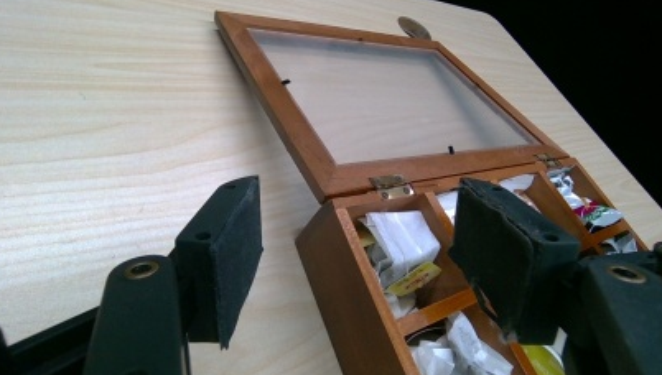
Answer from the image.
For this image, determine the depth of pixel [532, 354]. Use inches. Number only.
7
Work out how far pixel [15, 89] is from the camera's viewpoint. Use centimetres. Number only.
19
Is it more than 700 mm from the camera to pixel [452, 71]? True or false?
false
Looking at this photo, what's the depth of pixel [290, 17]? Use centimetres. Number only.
34
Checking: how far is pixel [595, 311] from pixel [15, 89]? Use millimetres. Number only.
260
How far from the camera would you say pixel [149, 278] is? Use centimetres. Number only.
6
